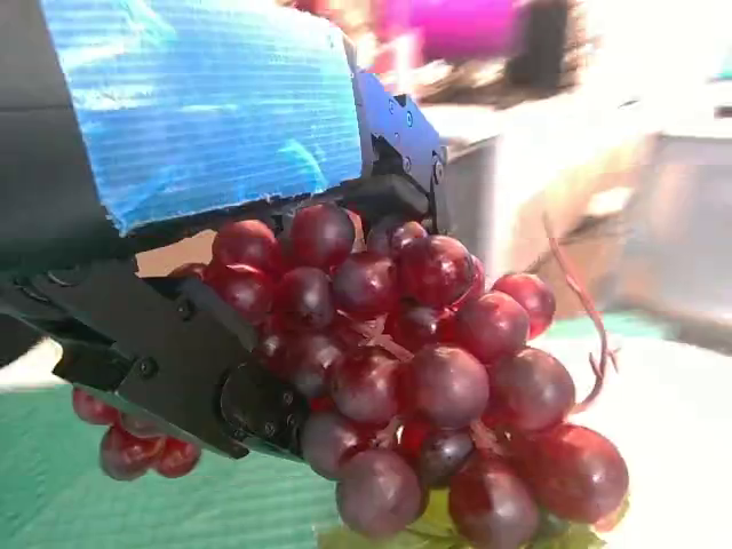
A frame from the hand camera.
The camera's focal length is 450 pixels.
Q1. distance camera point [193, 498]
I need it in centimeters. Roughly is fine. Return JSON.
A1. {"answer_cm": 26}

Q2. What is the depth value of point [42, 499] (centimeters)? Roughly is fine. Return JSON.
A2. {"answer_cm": 26}

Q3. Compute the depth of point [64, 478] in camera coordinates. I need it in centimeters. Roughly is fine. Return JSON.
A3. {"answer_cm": 28}

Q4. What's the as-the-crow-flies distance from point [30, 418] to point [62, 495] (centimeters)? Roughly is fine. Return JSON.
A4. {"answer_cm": 10}

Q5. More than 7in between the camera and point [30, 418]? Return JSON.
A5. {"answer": true}

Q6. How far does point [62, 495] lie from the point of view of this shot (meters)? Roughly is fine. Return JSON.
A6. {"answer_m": 0.26}

